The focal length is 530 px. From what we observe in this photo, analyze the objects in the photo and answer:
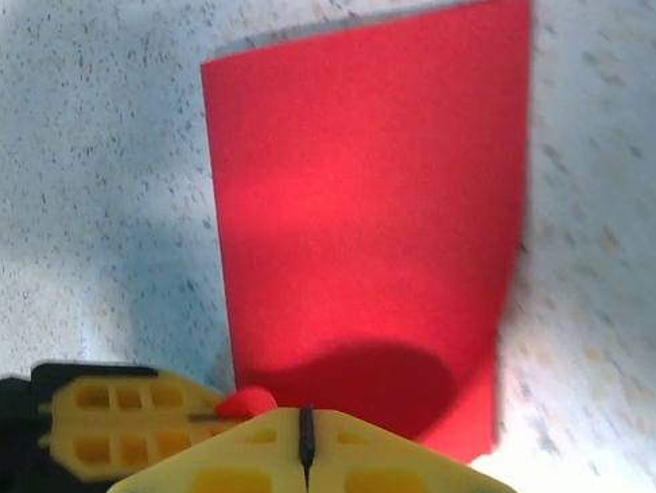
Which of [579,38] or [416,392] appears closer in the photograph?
[579,38]

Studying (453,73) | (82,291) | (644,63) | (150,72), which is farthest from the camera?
(82,291)

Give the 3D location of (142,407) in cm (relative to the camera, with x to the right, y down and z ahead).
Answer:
(-5.8, 5.1, 16.3)

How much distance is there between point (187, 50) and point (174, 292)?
9.0 centimetres

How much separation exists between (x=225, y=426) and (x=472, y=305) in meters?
0.092

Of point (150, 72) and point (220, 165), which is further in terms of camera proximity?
point (150, 72)

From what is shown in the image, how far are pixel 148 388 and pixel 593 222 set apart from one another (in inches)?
5.45

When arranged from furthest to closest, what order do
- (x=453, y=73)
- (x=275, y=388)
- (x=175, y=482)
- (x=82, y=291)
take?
1. (x=82, y=291)
2. (x=275, y=388)
3. (x=453, y=73)
4. (x=175, y=482)

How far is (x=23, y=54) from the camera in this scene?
0.882 ft

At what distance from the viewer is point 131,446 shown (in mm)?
149

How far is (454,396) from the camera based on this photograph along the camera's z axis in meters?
0.127

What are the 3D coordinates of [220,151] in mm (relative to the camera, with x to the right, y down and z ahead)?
(-35, -31, 172)

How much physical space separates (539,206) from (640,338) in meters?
0.031

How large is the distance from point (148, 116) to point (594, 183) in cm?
15.7

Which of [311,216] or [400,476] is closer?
[400,476]

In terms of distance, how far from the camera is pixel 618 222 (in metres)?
0.100

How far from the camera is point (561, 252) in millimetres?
107

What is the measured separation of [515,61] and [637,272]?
0.047 metres

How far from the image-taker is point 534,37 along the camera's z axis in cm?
10.5

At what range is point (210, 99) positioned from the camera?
170 millimetres

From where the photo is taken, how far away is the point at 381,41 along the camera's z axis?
0.126 m

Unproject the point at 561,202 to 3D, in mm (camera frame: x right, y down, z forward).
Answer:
(46, -9, 106)

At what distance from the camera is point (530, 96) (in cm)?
10.7
